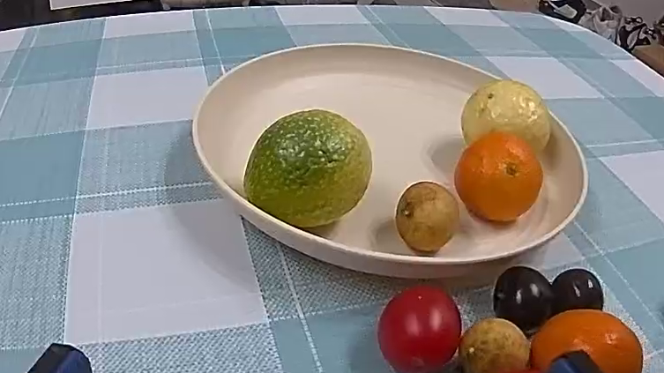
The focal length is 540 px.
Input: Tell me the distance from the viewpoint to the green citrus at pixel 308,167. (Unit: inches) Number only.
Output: 8.5
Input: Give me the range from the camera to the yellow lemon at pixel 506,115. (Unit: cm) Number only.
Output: 27.0
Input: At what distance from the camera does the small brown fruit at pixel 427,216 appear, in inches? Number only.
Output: 8.8
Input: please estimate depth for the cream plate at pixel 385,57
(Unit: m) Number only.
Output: 0.365
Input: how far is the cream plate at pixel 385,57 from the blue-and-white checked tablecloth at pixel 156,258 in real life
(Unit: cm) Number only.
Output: 21.8
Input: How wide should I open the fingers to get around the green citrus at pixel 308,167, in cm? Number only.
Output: 5.0
